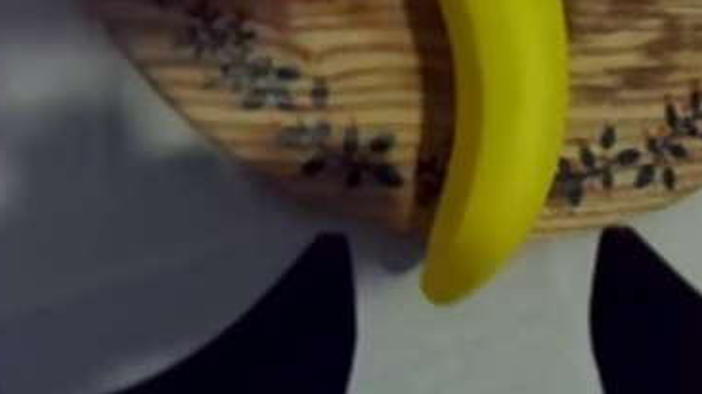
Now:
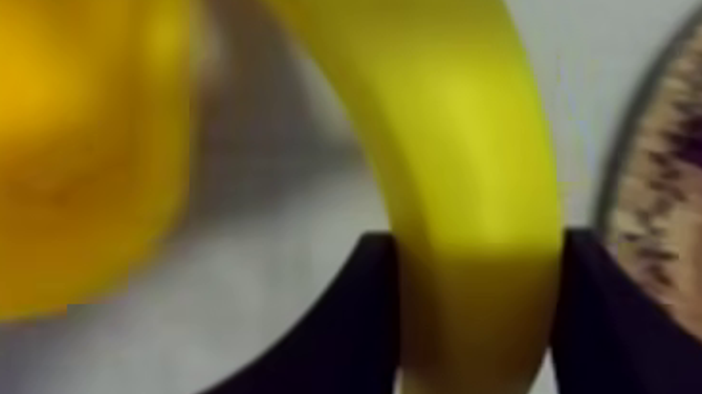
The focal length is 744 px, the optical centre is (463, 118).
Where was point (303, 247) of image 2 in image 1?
out of view
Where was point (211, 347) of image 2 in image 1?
out of view
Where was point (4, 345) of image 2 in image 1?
out of view
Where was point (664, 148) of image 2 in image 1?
out of view
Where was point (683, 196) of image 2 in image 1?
out of view
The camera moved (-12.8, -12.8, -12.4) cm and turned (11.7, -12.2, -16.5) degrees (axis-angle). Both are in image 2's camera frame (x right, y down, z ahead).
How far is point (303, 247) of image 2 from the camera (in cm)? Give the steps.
In image 1: out of view, so can't triangulate
Estimated depth: about 32.6 cm
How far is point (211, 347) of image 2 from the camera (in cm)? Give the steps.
In image 1: out of view, so can't triangulate
Estimated depth: about 32.0 cm
